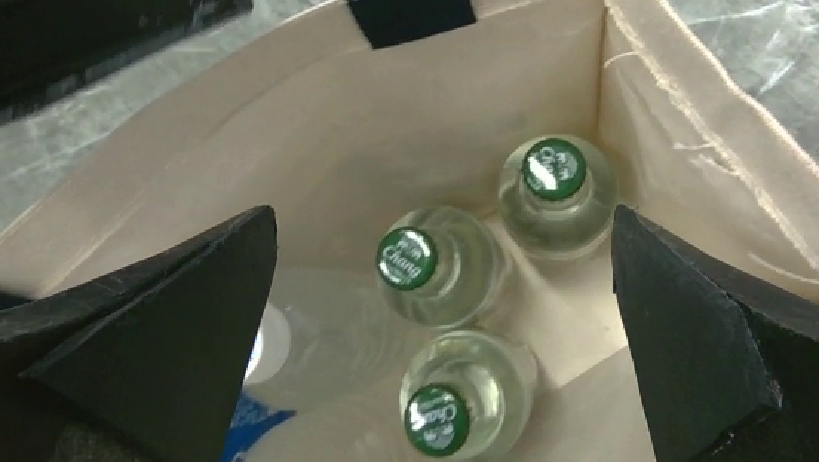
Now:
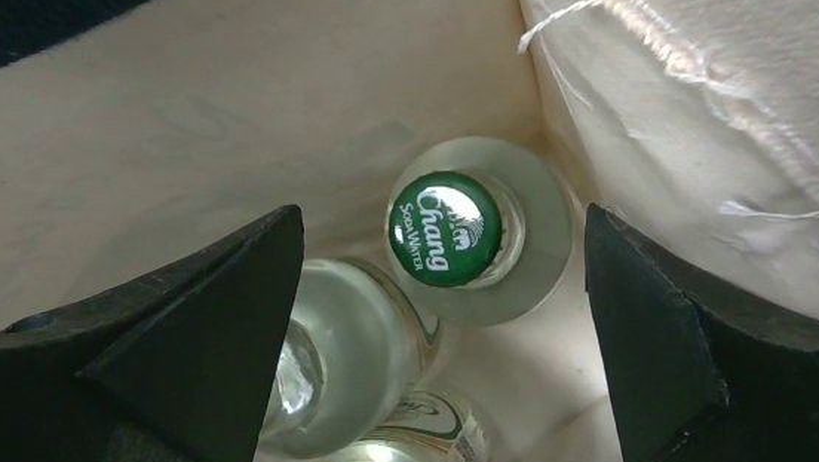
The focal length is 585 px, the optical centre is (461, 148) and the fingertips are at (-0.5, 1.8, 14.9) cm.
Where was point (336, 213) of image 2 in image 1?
[458, 175]
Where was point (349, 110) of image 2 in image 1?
[500, 98]
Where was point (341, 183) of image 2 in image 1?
[472, 150]
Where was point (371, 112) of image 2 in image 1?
[510, 102]
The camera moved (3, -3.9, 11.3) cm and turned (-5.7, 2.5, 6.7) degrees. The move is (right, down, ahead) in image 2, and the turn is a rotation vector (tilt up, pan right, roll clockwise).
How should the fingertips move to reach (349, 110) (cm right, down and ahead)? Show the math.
Same point in image 1: (500, 98)
Lens distortion: small
Without the rotation = (500, 98) rotated by (5.7, -2.5, -6.7) degrees = (465, 36)
Parallax in x = 465 - 349 = 116 px
Pixels from centre = 465 - 461 = 4 px
Depth = (focal length · move right - pixels from centre · move ahead) / parallax = (585 · 3 - 4 · 11.3) / 116 = (1755 - 45.2) / 116 = 1709.8 / 116 = 14.7 cm
Right of the camera = (x - centre x) · depth / focal length = (349 - 461) · 14.7 / 585 = -2.8 cm
Down from the camera = (y - centre y) · depth / focal length = (110 - 148) · 14.7 / 585 = -1.0 cm
Offset = (right, down, depth) - fingertips = (-2.8, -1.0, 14.7) - (-0.5, 1.8, 14.9) = (-2.3, -2.8, -0.2) cm
Is that point where the fingertips would close? no
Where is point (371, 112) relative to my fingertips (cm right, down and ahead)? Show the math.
Same point in image 1: (510, 102)
Lens distortion: small
Without the rotation = (510, 102) rotated by (5.7, -2.5, -6.7) degrees = (476, 39)
Parallax in x = 476 - 371 = 105 px
Pixels from centre = 476 - 461 = 15 px
Depth = (focal length · move right - pixels from centre · move ahead) / parallax = (585 · 3 - 15 · 11.3) / 105 = (1755 - 169.5) / 105 = 1585.5 / 105 = 15.1 cm
Right of the camera = (x - centre x) · depth / focal length = (371 - 461) · 15.1 / 585 = -2.3 cm
Down from the camera = (y - centre y) · depth / focal length = (112 - 148) · 15.1 / 585 = -0.9 cm
Offset = (right, down, depth) - fingertips = (-2.3, -0.9, 15.1) - (-0.5, 1.8, 14.9) = (-1.8, -2.7, 0.2) cm
Is that point where the fingertips would close? no
